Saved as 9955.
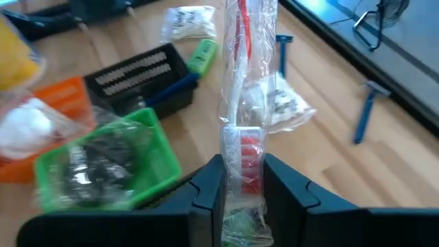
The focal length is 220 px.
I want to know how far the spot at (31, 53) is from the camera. about 39.2 cm
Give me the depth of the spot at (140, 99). about 38.4 cm
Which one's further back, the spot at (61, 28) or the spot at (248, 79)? the spot at (61, 28)
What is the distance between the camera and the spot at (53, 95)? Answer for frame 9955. about 33.7 cm
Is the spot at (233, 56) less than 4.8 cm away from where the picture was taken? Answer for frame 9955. no
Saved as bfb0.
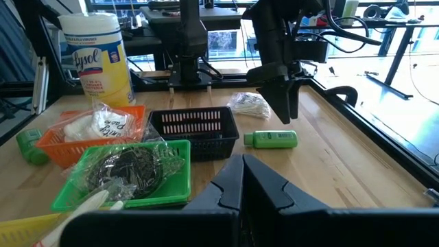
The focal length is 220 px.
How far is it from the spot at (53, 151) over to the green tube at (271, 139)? about 35.7 cm
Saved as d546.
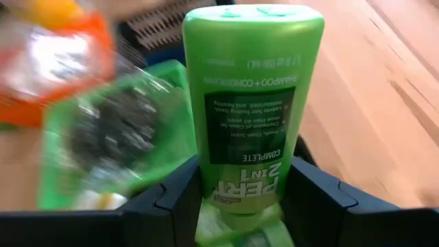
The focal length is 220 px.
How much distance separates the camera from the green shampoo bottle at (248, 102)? about 6.2 cm
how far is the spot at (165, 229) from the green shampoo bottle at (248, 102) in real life about 3.9 cm
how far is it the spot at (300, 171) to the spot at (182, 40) about 29.1 cm
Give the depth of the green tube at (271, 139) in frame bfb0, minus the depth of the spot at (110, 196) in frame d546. 24.4 cm
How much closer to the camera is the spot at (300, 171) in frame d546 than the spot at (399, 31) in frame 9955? 159.3 cm
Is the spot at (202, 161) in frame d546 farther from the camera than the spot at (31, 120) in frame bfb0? no
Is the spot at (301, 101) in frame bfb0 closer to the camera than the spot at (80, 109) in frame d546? no
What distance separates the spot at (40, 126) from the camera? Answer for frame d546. about 29.0 cm
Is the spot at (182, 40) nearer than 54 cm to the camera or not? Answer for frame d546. yes
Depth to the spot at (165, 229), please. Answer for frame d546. about 5.3 cm
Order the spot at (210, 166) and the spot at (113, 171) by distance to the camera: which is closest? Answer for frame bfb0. the spot at (113, 171)
